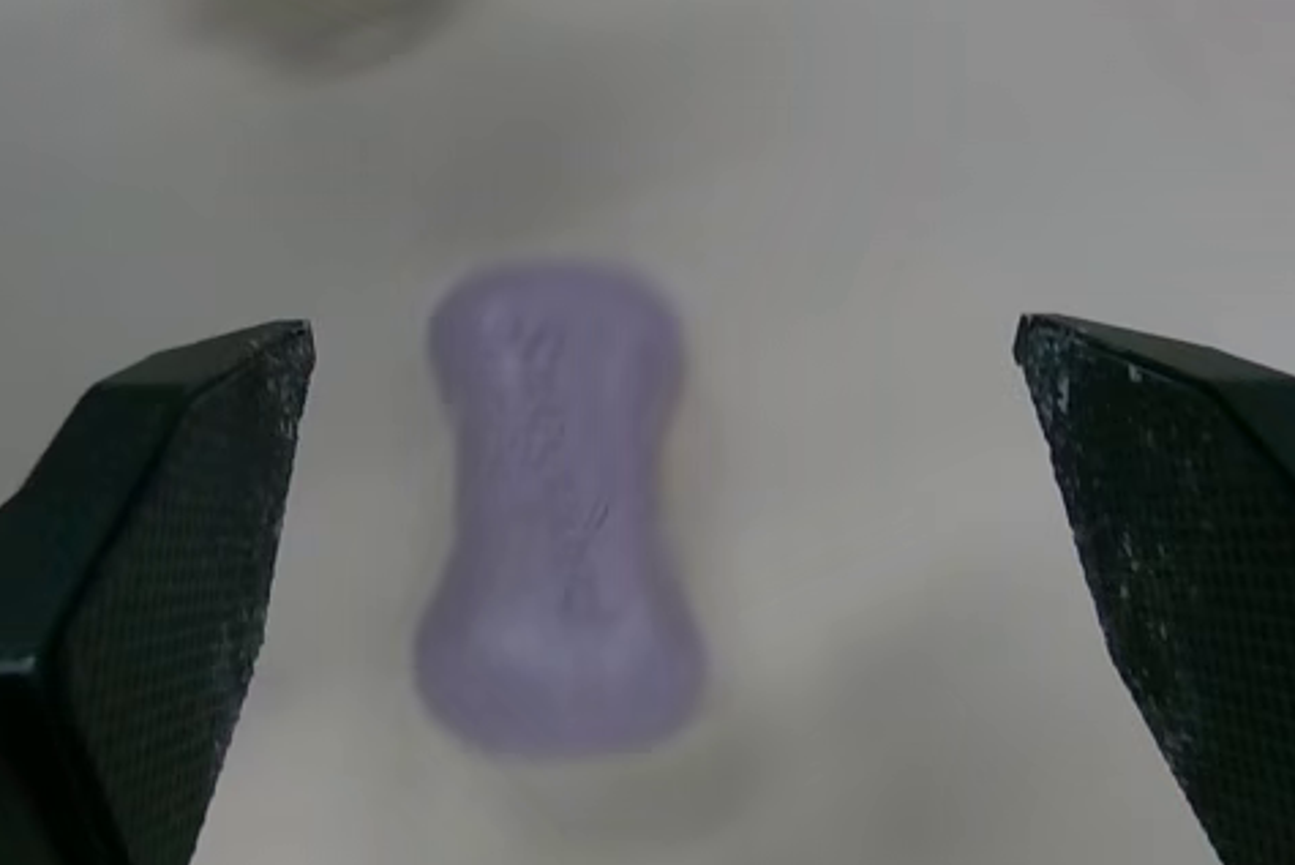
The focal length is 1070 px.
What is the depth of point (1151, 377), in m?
0.081
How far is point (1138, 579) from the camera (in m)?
0.083
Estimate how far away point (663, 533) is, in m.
0.188
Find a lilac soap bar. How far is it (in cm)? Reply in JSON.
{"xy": [560, 648], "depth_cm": 16.2}
